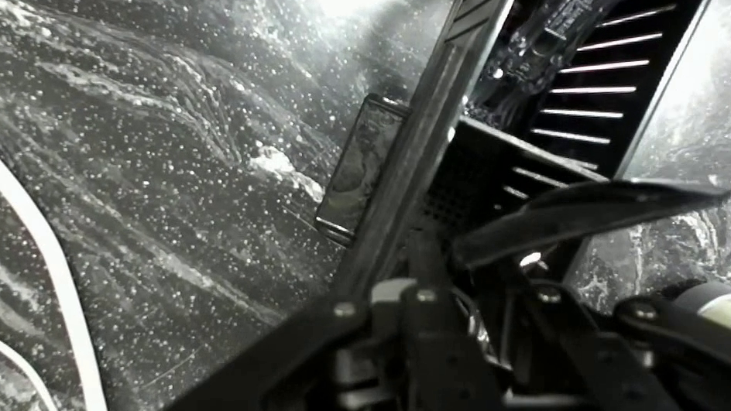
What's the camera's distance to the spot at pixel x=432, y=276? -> 13.9 centimetres
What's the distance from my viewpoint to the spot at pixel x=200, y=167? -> 29.0 centimetres
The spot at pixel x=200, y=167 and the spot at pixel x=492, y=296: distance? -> 19.0 centimetres
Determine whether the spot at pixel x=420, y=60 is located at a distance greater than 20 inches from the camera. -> no
